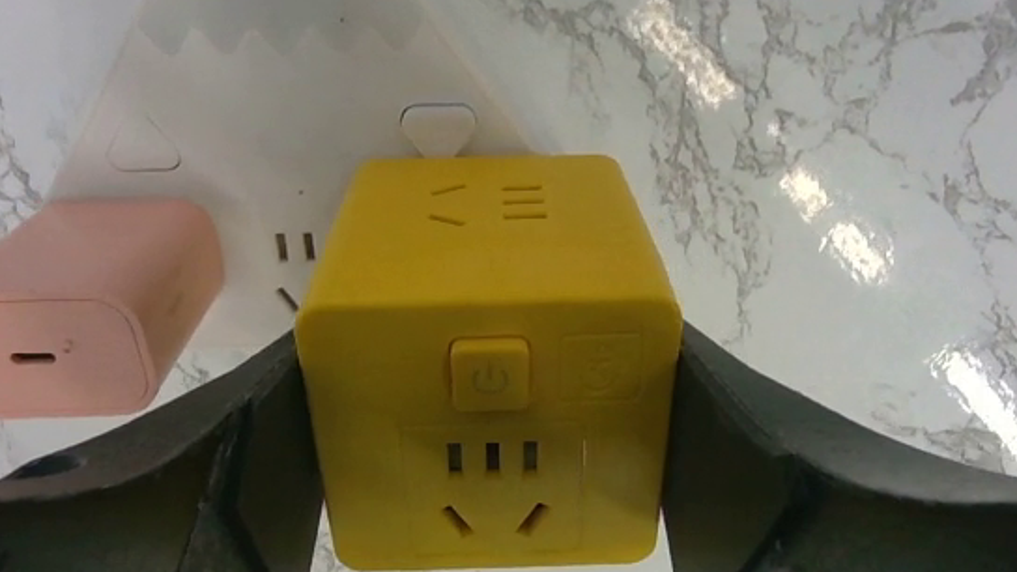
**Let's figure out how wide the yellow cube plug at (487, 346) is.**
Approximately 5.7 centimeters.

**What distance is there between the yellow cube plug at (487, 346) and the white power strip at (294, 10)?**
Approximately 8.2 centimeters.

**What is the distance between the camera and the pink plug at (70, 300)?**
Approximately 12.8 centimeters.

